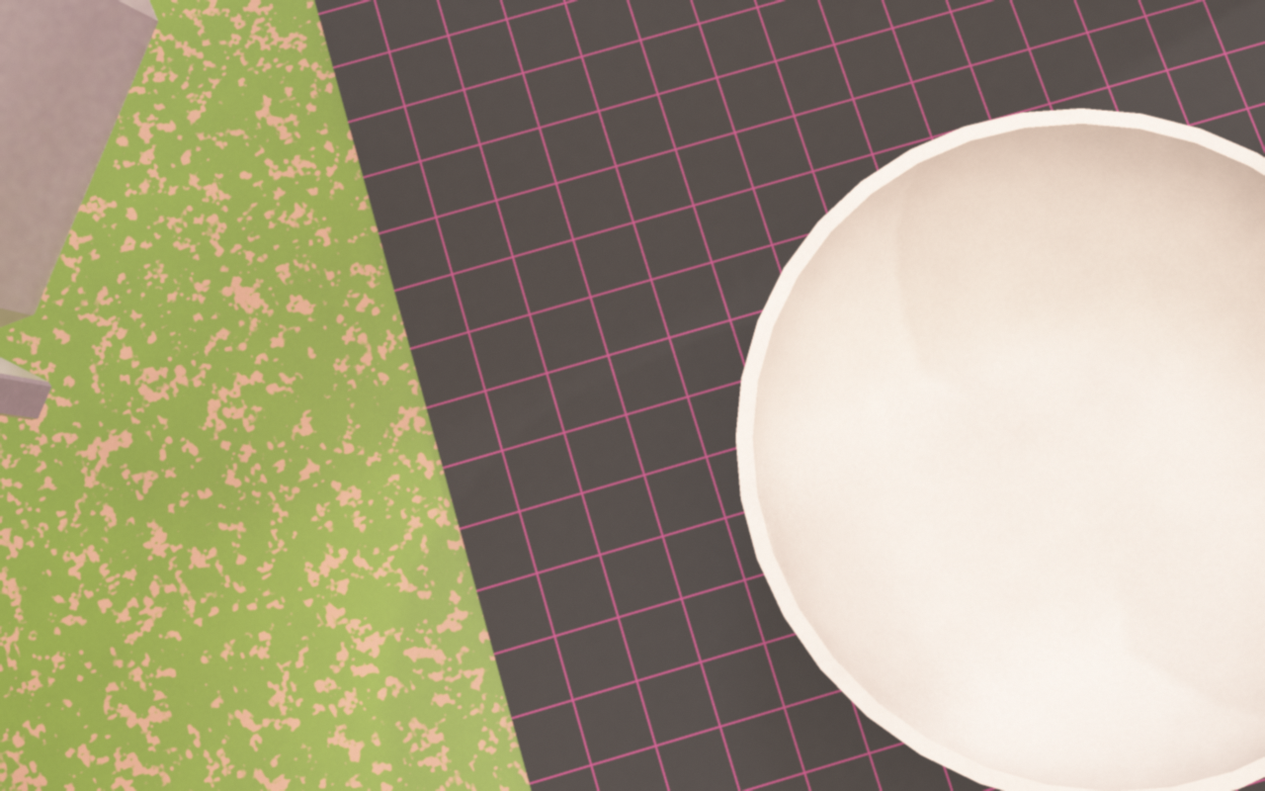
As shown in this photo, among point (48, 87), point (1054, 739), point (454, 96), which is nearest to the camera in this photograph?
point (48, 87)

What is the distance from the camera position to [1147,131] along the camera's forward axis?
14.47 inches

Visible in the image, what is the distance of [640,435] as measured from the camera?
39.3 centimetres

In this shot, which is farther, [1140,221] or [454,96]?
[454,96]

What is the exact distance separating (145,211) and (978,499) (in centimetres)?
18.3

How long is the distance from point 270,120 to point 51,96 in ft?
0.427

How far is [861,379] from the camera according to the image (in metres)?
0.385

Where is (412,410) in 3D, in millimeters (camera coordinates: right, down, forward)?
(-45, 3, 396)

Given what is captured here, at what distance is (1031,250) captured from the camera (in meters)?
0.390

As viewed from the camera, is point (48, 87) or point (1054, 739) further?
point (1054, 739)

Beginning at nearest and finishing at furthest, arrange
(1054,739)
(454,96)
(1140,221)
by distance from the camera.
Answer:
(1054,739) < (1140,221) < (454,96)

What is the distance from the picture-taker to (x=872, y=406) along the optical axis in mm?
387

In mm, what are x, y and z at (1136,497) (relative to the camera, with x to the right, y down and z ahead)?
(99, 20, 383)

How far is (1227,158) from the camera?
0.366m

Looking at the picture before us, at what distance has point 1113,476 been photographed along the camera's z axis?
38.4 centimetres

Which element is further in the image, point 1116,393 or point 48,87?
point 1116,393

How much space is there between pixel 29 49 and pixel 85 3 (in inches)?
0.47

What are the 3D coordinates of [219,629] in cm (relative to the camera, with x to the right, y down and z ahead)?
(-8.2, 4.6, 38.6)

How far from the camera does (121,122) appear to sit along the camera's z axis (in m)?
0.414

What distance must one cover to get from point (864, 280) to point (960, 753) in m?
0.095

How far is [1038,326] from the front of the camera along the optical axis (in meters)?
0.393

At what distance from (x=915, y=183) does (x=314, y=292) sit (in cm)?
12.6

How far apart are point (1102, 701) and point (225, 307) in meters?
0.193
